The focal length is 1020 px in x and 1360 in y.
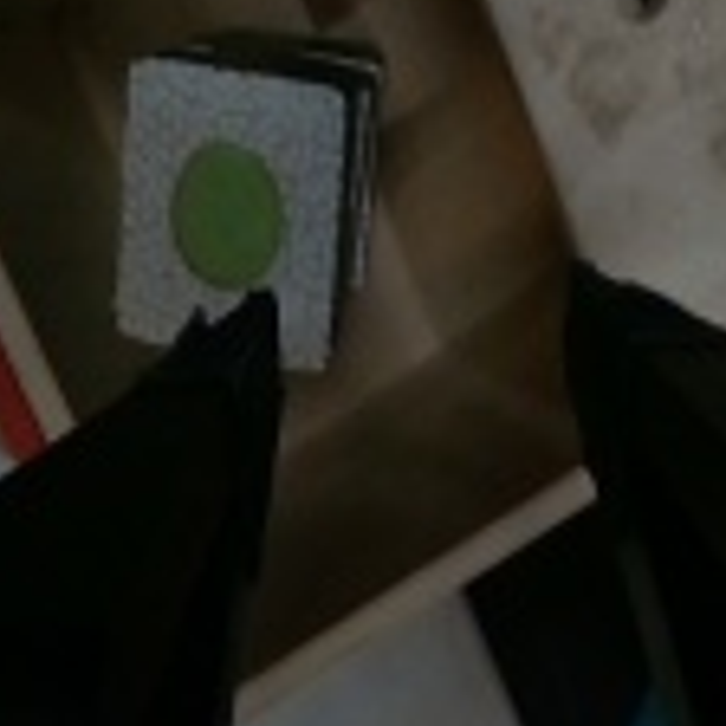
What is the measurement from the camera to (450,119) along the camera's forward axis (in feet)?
0.883

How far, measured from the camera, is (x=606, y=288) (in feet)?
0.433

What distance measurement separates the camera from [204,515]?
0.345ft

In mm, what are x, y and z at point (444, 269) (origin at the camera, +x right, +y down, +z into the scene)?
(22, -20, 278)

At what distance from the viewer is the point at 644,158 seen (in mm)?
173

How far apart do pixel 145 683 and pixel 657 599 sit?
0.203 feet

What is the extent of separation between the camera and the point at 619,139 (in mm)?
172

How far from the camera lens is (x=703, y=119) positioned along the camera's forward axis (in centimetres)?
17.1

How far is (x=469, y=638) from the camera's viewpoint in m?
0.303

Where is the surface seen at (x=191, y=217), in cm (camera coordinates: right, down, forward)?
(-3.1, -2.0, 18.6)

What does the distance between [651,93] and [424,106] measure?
105 millimetres

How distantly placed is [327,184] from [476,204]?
99mm

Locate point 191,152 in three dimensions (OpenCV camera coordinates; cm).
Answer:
(-3.1, -2.9, 18.4)

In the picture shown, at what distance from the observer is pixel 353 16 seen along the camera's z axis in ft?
0.861

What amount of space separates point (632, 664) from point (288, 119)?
0.185 m

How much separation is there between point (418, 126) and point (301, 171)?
0.093 metres

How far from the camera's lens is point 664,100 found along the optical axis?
0.170 m

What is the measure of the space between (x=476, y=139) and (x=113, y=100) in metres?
0.096
